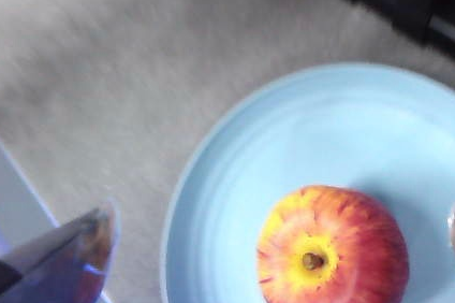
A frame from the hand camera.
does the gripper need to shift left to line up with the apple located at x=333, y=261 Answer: no
